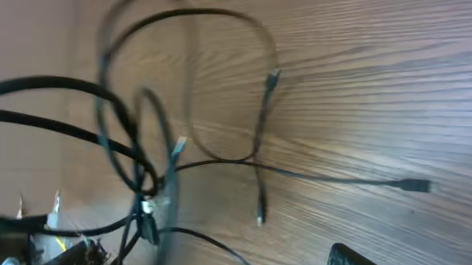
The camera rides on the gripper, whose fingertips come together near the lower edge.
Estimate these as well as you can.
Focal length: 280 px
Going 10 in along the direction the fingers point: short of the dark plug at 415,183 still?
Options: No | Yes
No

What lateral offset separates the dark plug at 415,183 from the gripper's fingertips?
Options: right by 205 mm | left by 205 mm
right by 205 mm

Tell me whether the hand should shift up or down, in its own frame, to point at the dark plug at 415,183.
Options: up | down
down

